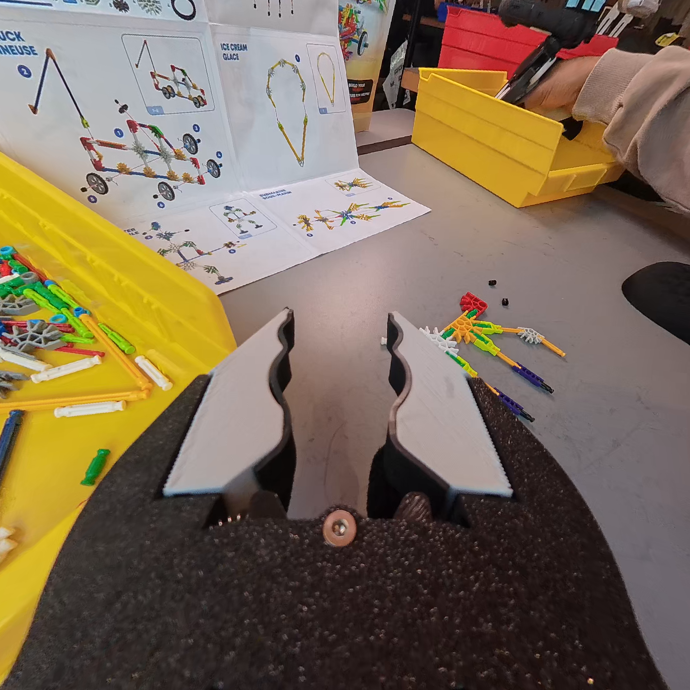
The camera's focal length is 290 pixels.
- Distance from point x=49, y=321 to point x=456, y=153, in millimetres?
- 562mm
- Distance from point x=38, y=532 to point x=407, y=404, in millimetres?
- 183mm
- Distance from point x=606, y=139 to point x=24, y=547, in millimetres?
- 681mm
- How far is point x=24, y=547 from me, looking through this camera, in millimetres?
- 131mm
- What distance separates point x=38, y=532 from the camera, in millimetres?
- 135mm
- Point x=606, y=139 is further than point x=482, y=648 by how much, in millimetres?
- 357mm
- Of point x=407, y=404 and point x=49, y=321, which one is farther from the camera?
- point x=49, y=321
